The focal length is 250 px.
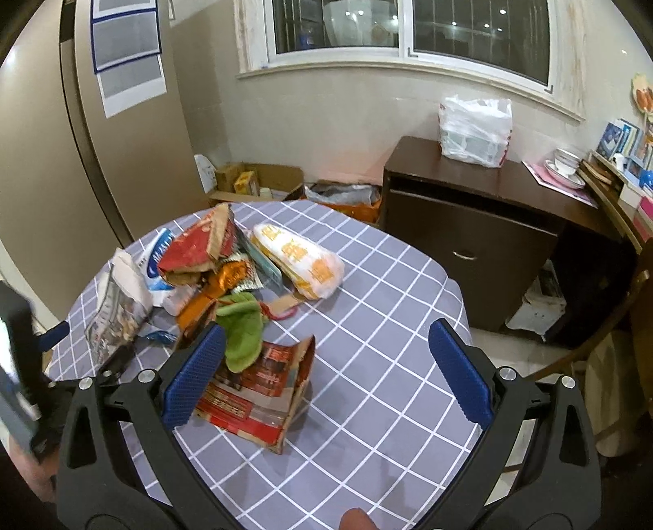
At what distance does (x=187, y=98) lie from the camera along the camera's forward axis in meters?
1.193

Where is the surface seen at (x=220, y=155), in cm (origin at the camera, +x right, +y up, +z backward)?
(-68.1, 61.2, -140.8)

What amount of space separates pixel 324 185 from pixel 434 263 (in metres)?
0.869

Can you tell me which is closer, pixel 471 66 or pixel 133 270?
pixel 133 270

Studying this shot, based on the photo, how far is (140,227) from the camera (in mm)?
793

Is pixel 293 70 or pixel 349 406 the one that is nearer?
pixel 349 406

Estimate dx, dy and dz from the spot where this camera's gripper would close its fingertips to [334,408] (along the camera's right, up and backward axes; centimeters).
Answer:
(0.4, -9.1, -4.8)

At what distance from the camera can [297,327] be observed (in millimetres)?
238

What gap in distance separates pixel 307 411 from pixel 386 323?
0.373 ft

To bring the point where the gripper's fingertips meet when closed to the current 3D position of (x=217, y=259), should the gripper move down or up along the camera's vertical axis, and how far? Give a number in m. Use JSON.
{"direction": "up", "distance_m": 0.029}

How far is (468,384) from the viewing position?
0.069 meters

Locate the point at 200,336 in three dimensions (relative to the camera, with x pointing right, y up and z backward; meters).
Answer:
(-0.052, -0.034, -0.089)

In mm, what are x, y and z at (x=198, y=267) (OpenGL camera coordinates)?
(-134, -16, -237)

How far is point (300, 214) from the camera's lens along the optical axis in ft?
1.251

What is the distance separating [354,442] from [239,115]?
1.448 meters

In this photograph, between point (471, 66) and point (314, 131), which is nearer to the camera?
point (471, 66)

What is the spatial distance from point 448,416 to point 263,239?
251 millimetres

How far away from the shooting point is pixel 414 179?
628 millimetres

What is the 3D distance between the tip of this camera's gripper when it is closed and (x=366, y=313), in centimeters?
12.5

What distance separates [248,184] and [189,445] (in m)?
1.253

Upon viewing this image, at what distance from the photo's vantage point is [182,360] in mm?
74

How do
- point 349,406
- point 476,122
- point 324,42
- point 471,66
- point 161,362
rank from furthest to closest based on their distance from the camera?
point 324,42, point 471,66, point 476,122, point 161,362, point 349,406

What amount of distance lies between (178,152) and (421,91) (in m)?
1.026

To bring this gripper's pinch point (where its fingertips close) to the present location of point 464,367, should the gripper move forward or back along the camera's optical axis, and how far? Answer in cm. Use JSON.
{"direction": "back", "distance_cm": 5.5}

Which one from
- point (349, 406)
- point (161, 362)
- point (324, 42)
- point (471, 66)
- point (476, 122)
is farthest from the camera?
point (324, 42)

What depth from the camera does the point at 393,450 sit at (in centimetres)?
14.6

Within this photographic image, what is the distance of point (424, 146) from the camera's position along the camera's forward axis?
803 mm
